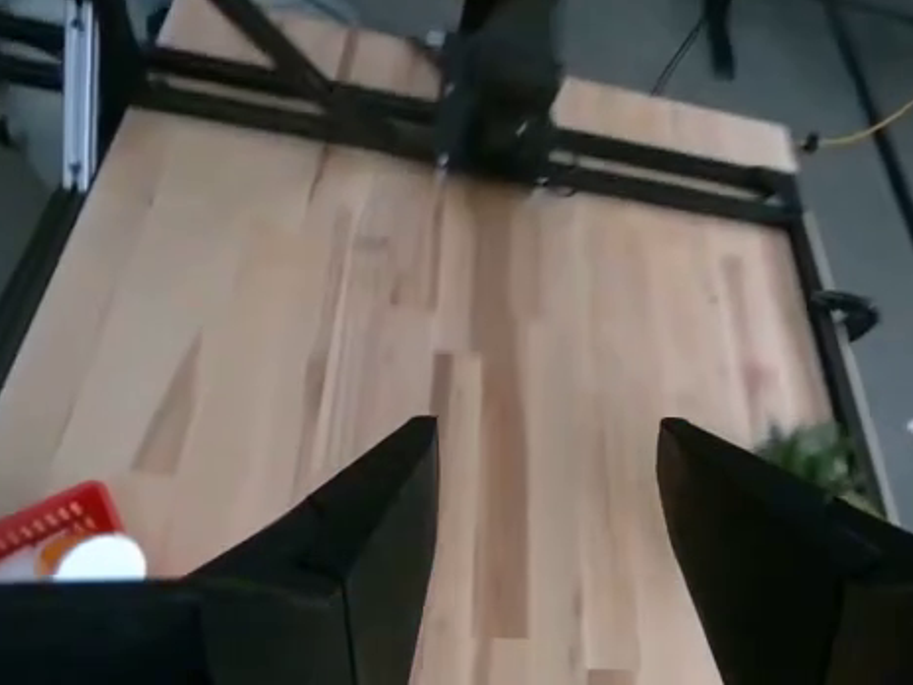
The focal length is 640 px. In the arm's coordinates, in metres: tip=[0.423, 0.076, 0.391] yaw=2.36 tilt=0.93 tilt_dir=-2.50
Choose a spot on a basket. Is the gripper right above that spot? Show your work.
Basket: at (77, 510)
Where the gripper would land: (397, 658)
Error right in the picture ≈ -0.213 m
Error up in the picture ≈ 0.074 m
Picture right, in the arm's axes = (cos(yaw), sin(yaw)) = (cos(2.36), sin(2.36)) = (-0.710, 0.704)
Picture up, in the arm's axes = (-sin(yaw), cos(yaw)) = (-0.704, -0.710)
Move = error right × picture right + error up × picture up = -0.213 × (-0.710, 0.704) + 0.074 × (-0.704, -0.710) = (0.099, -0.202) m
New position = tip + move = (0.423, 0.076) + (0.099, -0.202) = (0.522, -0.126) m
Length of the move = √(0.099² + (-0.202)²) = 0.225 m
Lined up (within 0.02 m)? 0.225 ≥ 0.02, so no
